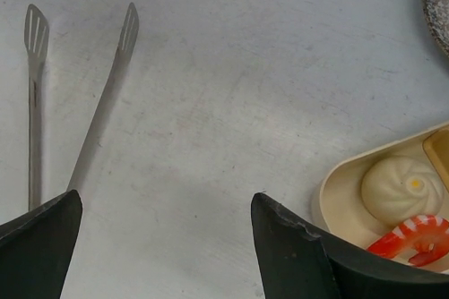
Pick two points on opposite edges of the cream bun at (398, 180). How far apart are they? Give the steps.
Actual size ~ 5.0 cm
Edge pixels: (391, 156), (410, 216)
Size in the image = sqrt((410 - 391)**2 + (216 - 156)**2) = 63 px
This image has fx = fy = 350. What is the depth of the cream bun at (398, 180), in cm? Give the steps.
Distance from the camera = focal length * actual size / size in the image = 350 * 5.0 / 63 = 27.8 cm
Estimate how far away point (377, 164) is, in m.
0.29
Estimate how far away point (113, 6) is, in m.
0.41
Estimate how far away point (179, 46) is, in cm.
38.2
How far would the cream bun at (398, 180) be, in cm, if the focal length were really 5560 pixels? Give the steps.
Distance from the camera = focal length * actual size / size in the image = 5560 * 5.0 / 63 = 441.3 cm
